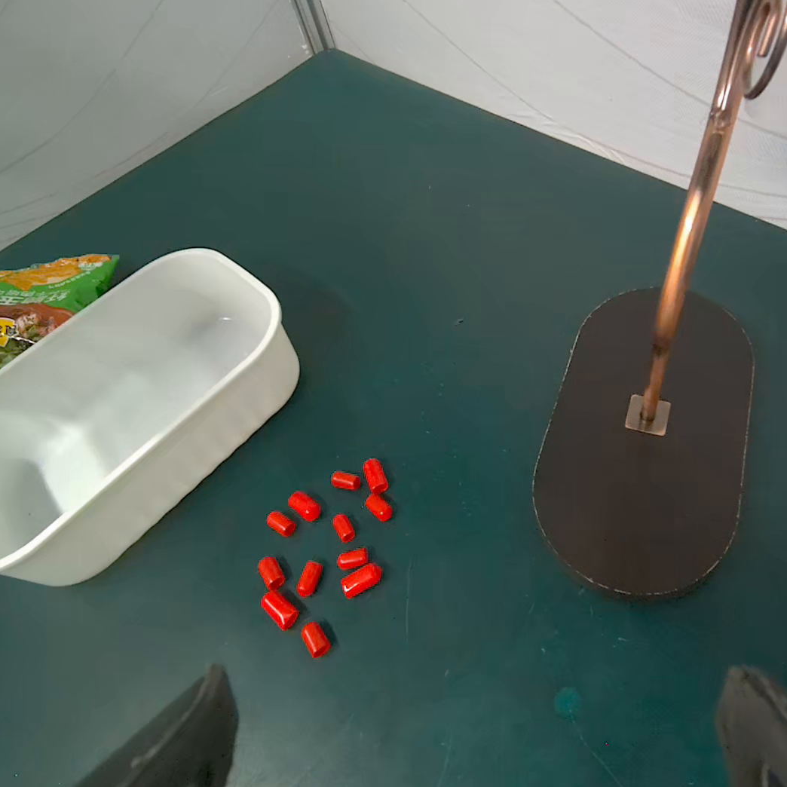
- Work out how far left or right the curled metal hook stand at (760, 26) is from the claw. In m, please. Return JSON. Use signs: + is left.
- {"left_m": -0.098}
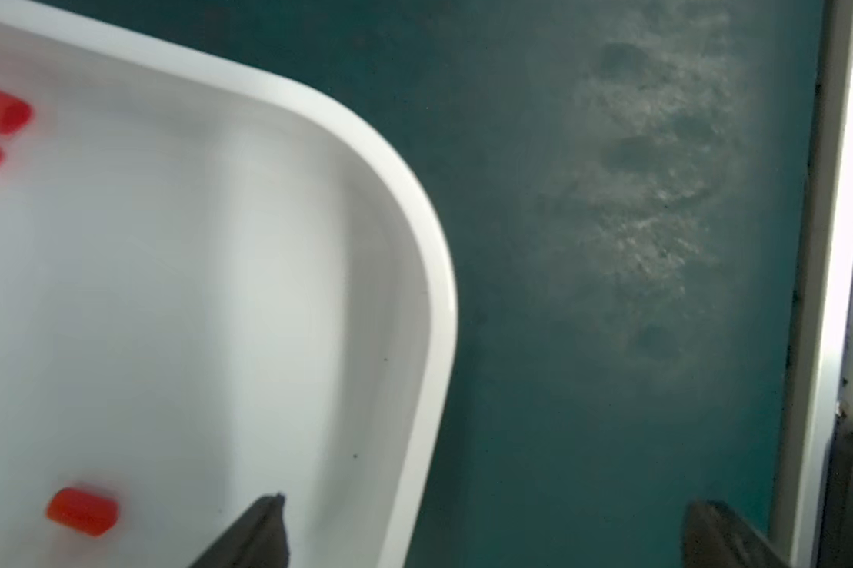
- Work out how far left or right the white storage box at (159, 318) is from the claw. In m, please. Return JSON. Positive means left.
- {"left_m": 0.111}
